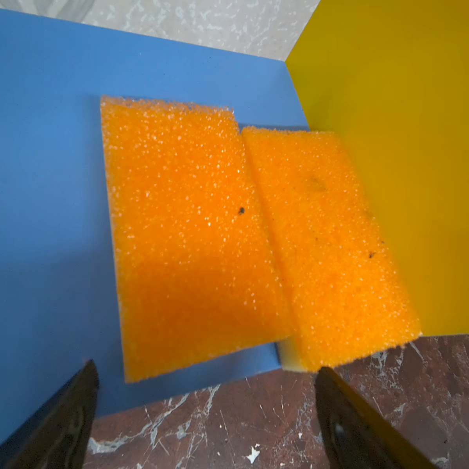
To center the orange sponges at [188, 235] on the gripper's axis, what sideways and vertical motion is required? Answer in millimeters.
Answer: Go 6 millimeters left and 36 millimeters up.
